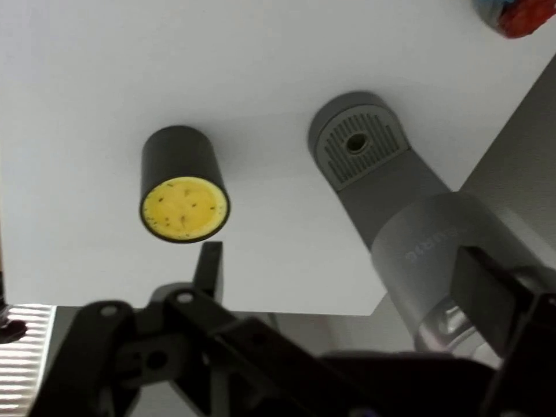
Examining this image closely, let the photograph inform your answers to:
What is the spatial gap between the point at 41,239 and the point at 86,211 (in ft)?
0.246

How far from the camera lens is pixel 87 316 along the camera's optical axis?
0.103 metres

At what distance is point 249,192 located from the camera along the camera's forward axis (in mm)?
564

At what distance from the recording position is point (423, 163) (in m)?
0.521

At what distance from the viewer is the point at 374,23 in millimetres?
456

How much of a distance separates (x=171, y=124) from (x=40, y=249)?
9.96 inches

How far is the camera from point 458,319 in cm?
29.3

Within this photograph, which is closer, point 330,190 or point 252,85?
point 252,85

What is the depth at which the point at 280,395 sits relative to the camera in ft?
0.254

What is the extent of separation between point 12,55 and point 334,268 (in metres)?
0.526

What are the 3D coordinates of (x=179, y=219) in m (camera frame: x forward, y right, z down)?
(0.440, -0.103, 0.012)

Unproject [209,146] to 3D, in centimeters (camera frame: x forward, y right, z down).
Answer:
(48.4, -7.8, -7.1)

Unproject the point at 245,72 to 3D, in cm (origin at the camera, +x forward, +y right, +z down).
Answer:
(45.7, -3.5, -14.6)

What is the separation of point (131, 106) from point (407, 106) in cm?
32.9

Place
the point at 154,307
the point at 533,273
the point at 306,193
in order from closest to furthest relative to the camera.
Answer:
the point at 154,307, the point at 533,273, the point at 306,193

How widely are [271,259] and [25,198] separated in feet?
1.132

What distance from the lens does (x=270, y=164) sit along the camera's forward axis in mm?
543

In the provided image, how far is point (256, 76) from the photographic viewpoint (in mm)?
463

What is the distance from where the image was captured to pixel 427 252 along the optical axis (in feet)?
1.055

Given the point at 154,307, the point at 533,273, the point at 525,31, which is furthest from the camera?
the point at 525,31

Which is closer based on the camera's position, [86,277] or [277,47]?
[277,47]

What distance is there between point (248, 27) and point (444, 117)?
28.6 cm

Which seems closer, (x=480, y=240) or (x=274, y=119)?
(x=480, y=240)
